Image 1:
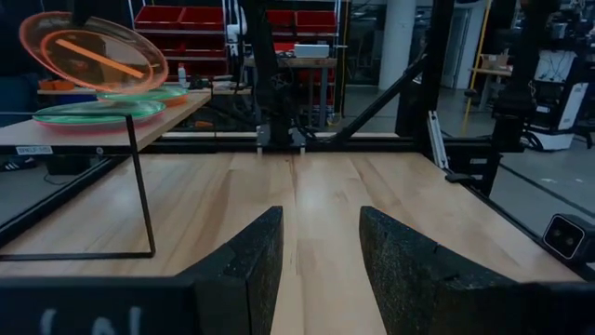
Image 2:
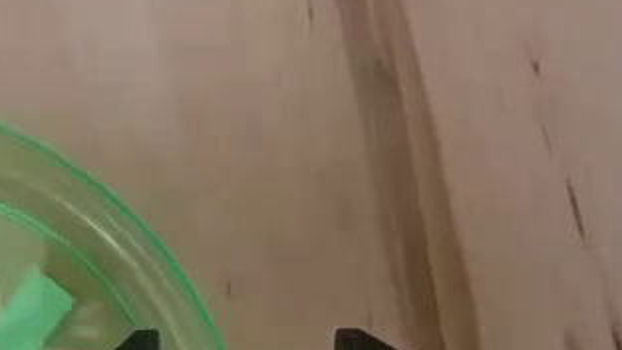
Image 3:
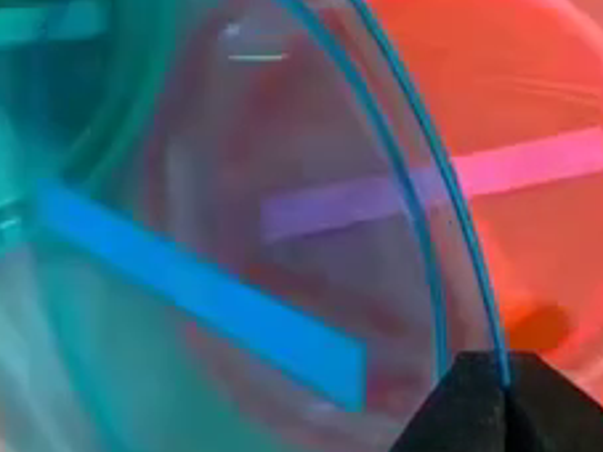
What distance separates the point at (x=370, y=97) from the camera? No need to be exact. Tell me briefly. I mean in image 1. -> About 15 ft from the camera.
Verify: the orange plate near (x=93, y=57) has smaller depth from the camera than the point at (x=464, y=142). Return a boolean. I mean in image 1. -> True
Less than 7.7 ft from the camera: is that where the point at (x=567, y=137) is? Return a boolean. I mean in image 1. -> False
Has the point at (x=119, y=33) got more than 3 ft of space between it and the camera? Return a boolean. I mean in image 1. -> False
